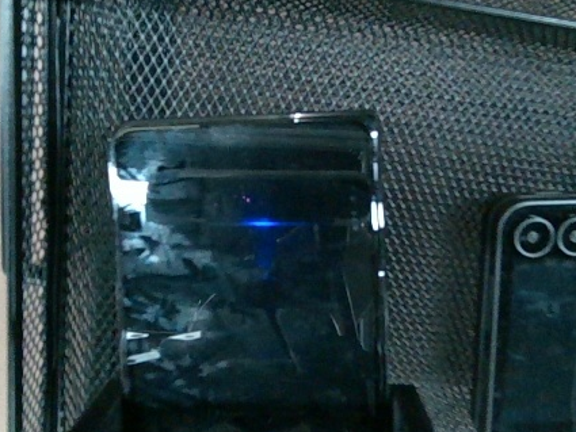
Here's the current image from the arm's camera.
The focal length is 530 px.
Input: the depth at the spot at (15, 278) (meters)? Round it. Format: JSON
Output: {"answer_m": 0.15}
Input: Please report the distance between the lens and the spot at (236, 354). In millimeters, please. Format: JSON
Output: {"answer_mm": 149}
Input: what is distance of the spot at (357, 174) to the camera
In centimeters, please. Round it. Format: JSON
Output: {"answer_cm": 15}
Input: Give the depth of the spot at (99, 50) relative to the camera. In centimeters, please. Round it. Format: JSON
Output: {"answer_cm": 16}
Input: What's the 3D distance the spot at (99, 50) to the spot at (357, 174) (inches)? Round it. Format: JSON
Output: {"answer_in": 4}
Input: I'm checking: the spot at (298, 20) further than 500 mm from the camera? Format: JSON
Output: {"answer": false}
